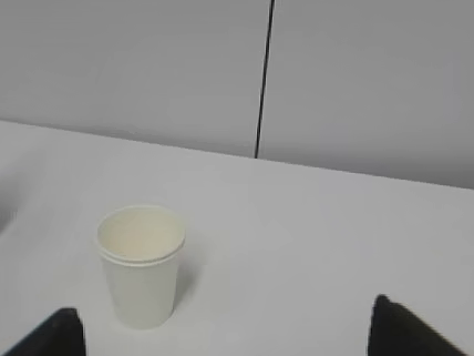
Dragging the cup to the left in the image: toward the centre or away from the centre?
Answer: Away from the centre
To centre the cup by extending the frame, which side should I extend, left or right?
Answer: Left
